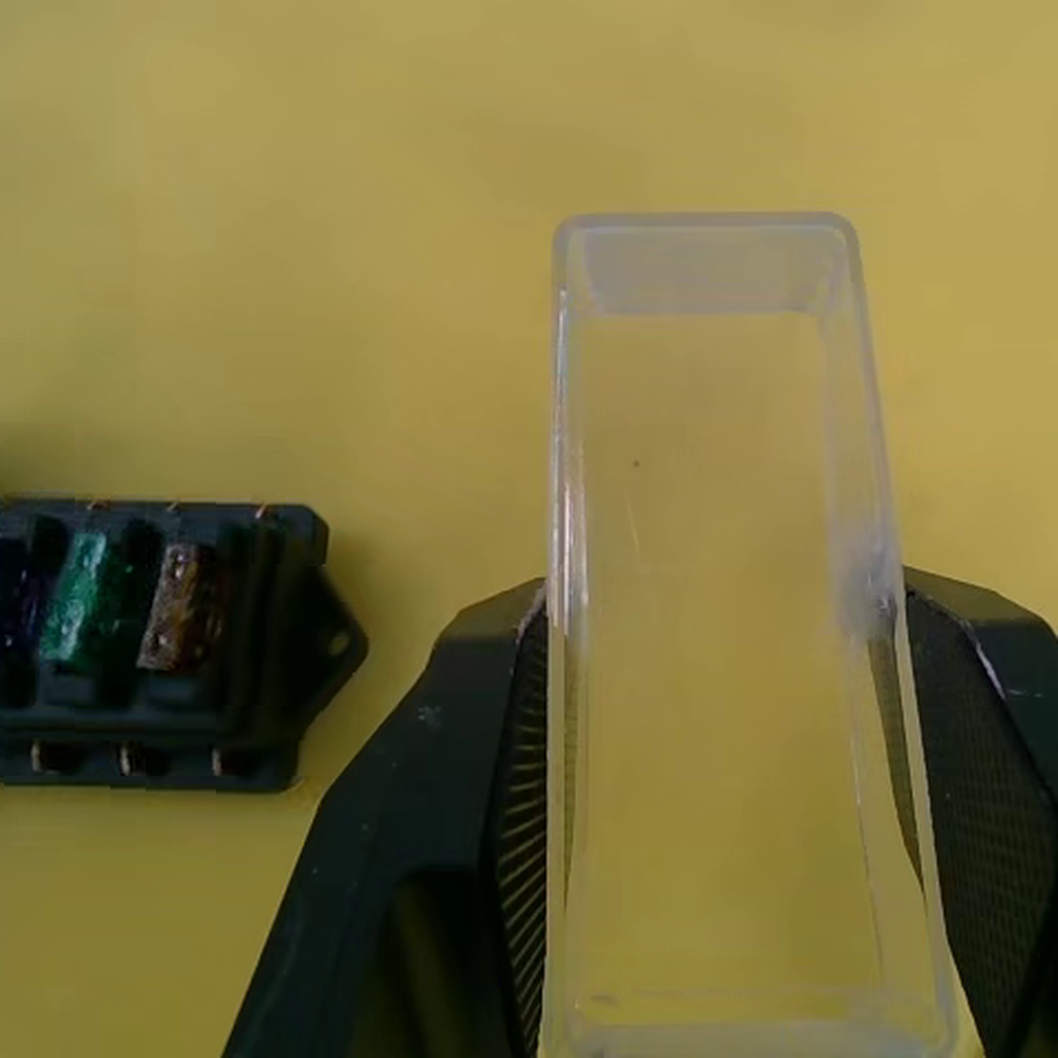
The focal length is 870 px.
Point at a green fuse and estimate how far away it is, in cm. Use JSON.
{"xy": [82, 618], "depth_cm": 13.2}
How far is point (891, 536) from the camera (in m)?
0.096
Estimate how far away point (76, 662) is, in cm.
13.1
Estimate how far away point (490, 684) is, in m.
0.071
